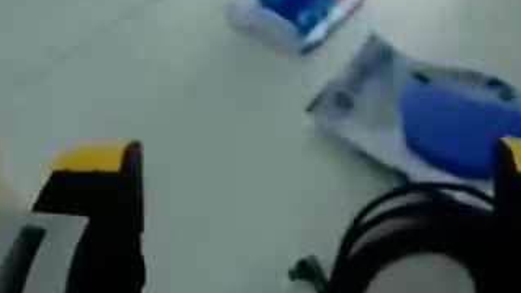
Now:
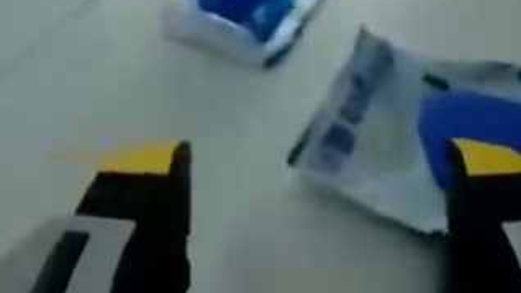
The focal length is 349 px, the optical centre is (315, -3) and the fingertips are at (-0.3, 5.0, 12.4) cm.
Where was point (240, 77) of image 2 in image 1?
[283, 60]
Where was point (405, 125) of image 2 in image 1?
[392, 100]
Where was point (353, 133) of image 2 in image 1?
[353, 99]
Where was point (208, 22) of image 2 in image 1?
[265, 16]
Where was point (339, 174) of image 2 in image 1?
[340, 123]
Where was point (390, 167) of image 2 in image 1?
[378, 125]
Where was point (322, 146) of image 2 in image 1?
[331, 105]
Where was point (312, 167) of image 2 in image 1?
[322, 116]
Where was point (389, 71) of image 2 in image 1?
[386, 64]
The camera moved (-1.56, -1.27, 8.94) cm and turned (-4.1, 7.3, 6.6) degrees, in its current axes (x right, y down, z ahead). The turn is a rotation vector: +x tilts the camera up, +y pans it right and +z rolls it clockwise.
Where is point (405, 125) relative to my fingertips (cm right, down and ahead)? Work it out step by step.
Same point in image 1: (392, 100)
Lens distortion: large, but it has little effect on this depth
Without the rotation = (392, 100) rotated by (4.1, -7.3, -6.6) degrees = (355, 65)
Parallax in y = 65 - 125 = -60 px
Pixels from centre = 65 - (-3) = 68 px
Depth = (focal length * move down - pixels from centre * move ahead) / parallax = (349 * (-1.27) - 68 * 8.94) / (-60) = (-443.23 - 607.92) / (-60) = -1051.15 / (-60) = 17.5 cm
Right of the camera ≈ 4.8 cm
Down from the camera ≈ 6.9 cm
Offset = (right, down, depth) - fingertips = (4.8, 6.9, 17.5) - (-0.3, 5.0, 12.4) = (5.1, 1.9, 5.1) cm
If I closed now, would that point be between the fingertips? no
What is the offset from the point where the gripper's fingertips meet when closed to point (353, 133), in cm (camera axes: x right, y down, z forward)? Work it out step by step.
Same point in image 1: (353, 99)
Lens distortion: small
Without the rotation = (353, 99) rotated by (4.1, -7.3, -6.6) degrees = (318, 69)
Parallax in y = 69 - 133 = -64 px
Pixels from centre = 69 - (-3) = 72 px
Depth = (focal length * move down - pixels from centre * move ahead) / parallax = (349 * (-1.27) - 72 * 8.94) / (-64) = (-443.23 - 643.68) / (-64) = -1086.91 / (-64) = 17.0 cm
Right of the camera ≈ 1.9 cm
Down from the camera ≈ 7.1 cm
Offset = (right, down, depth) - fingertips = (1.9, 7.1, 17.0) - (-0.3, 5.0, 12.4) = (2.2, 2.1, 4.6) cm
If I closed now, would that point be between the fingertips? no
